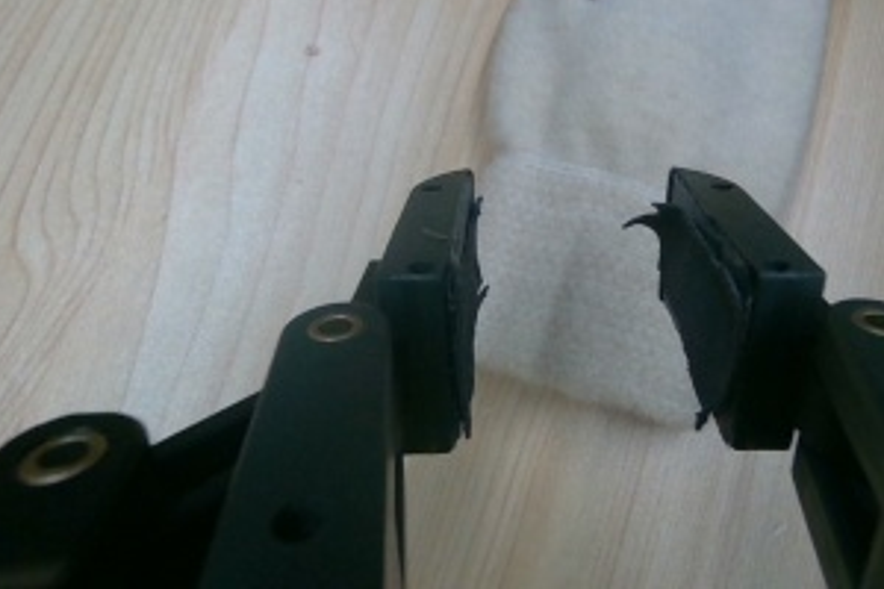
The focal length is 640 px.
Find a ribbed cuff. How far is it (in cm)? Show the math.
Position in the image: (567, 304)
Edge pixels: (587, 172), (587, 399)
Size in pixels = 399 - 172 = 227 px
Real size ≈ 5.4 cm
Depth = focal length * real size / size in pixels = 640 * 5.4 / 227 = 15.2 cm
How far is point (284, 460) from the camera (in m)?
0.057
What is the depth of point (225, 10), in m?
0.190
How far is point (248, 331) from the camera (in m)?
0.165
